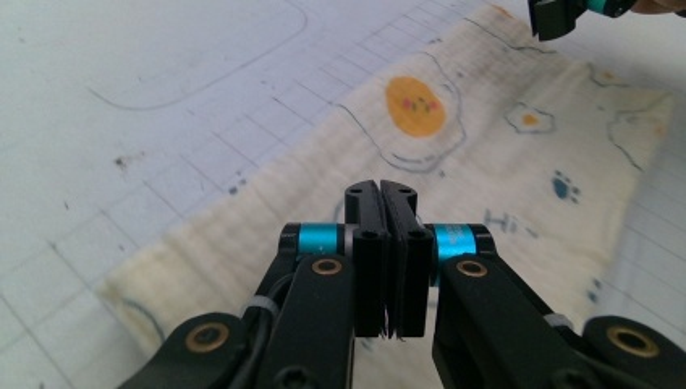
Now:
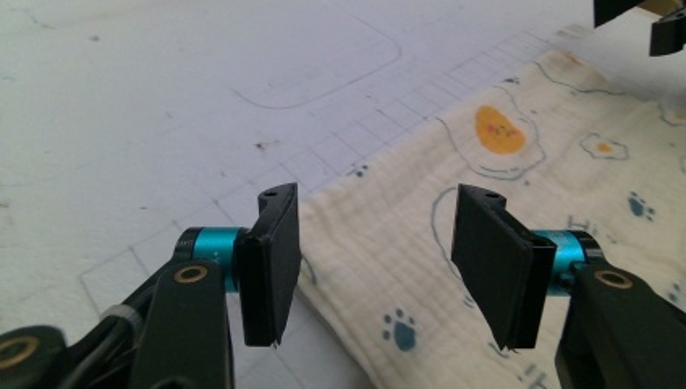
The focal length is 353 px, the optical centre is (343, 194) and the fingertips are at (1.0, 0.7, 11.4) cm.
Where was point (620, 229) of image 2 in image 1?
[541, 219]
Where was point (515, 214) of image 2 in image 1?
[425, 214]
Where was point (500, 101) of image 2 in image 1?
[421, 66]
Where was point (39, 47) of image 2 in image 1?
out of view
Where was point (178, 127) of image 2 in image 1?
[10, 147]
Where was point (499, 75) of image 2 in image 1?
[419, 40]
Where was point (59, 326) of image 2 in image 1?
out of view
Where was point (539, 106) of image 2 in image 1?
[467, 66]
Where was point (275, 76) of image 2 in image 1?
[148, 67]
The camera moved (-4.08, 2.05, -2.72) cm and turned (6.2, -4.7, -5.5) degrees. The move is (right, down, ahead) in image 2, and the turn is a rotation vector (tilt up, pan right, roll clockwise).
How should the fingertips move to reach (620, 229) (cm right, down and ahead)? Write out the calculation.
Match in image 1: (541, 219)
Lens distortion: small
With the camera's turn undone = (541, 219) rotated by (-6.2, 4.7, 5.5) degrees = (579, 282)
Disparity in y = 282 − 229 = 53 px
Pixels from centre = 282 − 194 = 88 px
Depth = (focal length × move down − pixels from centre × move ahead) / disparity = (353 × 2.05 − 88 × (-2.72)) / 53 = (723.65 − (-239.36)) / 53 = 963.01 / 53 = 18.2 cm
Right of the camera ≈ 14.5 cm
Down from the camera ≈ 1.8 cm
From the fingertips = (right, down, depth) − fingertips = (14.5, 1.8, 18.2) − (1.0, 0.7, 11.4) = (13.5, 1.1, 6.8) cm
If I closed now, would that point be between the fingertips? no
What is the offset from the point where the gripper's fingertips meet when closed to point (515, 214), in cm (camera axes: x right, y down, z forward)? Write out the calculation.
Match in image 1: (425, 214)
Lens distortion: small
With the camera's turn undone = (425, 214) rotated by (-6.2, 4.7, 5.5) degrees = (453, 263)
Disparity in x = 453 − 515 = -62 px
Pixels from centre = 453 − 343 = 110 px
Depth = (focal length × move right − pixels from centre × move ahead) / disparity = (353 × (-4.08) − 110 × (-2.72)) / (-62) = (-1440.24 − (-299.2)) / (-62) = -1141.04 / (-62) = 18.4 cm
Right of the camera = (x − centre x) × depth / focal length = (515 − 343) × 18.4 / 353 = 9.0 cm
Down from the camera = (y − centre y) × depth / focal length = (214 − 194) × 18.4 / 353 = 1.0 cm
From the fingertips = (right, down, depth) − fingertips = (9.0, 1.0, 18.4) − (1.0, 0.7, 11.4) = (8.0, 0.3, 7.0) cm
If I closed now, would that point be between the fingertips? no
